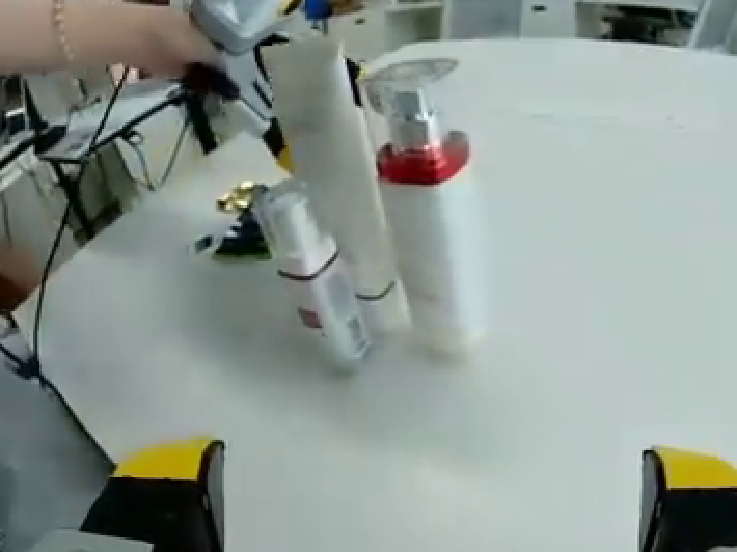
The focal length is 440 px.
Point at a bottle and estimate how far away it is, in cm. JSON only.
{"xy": [308, 258], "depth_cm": 20.5}
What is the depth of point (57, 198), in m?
1.33
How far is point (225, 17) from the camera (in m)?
0.25
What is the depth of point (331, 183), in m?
0.22
